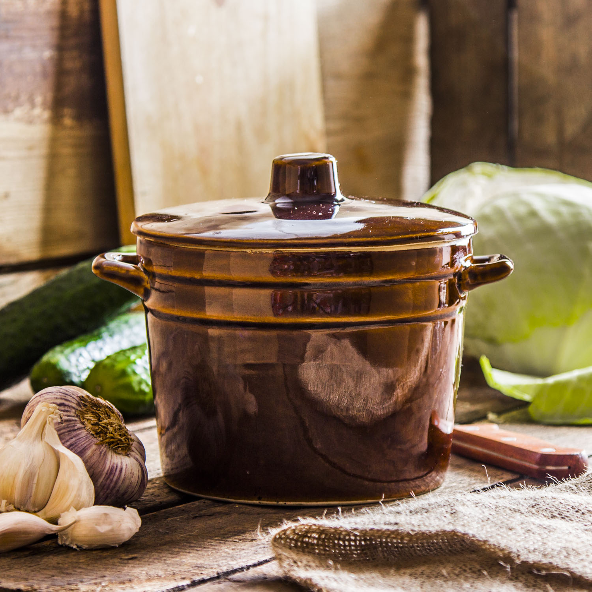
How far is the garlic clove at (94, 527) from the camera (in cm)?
80.1
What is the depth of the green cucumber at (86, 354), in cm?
105.7
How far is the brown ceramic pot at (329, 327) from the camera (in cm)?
82.5
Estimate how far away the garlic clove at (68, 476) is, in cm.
80.6
